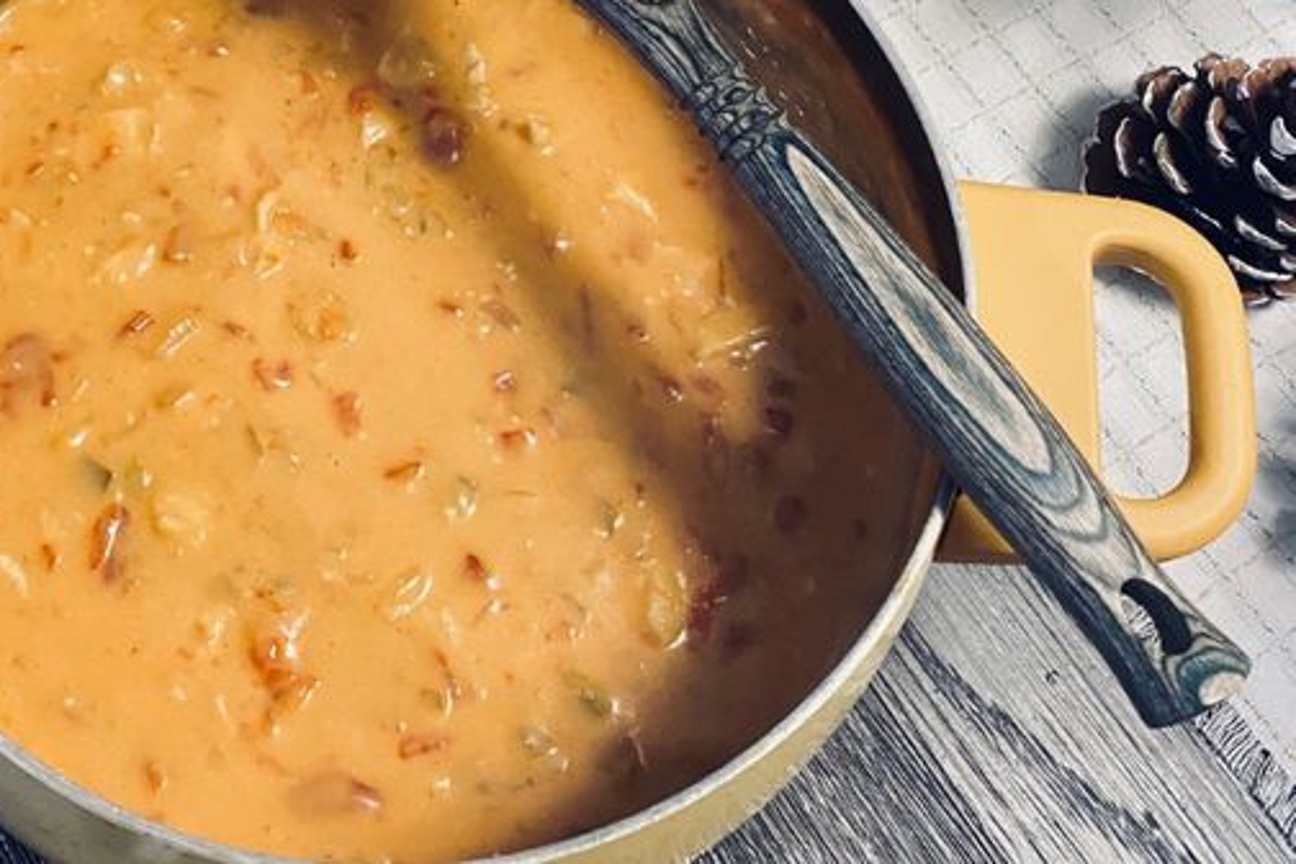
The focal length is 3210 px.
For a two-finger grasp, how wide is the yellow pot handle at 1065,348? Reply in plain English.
Just about 8.5 centimetres.

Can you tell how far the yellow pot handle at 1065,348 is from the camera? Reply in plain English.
Close to 67.9 centimetres.

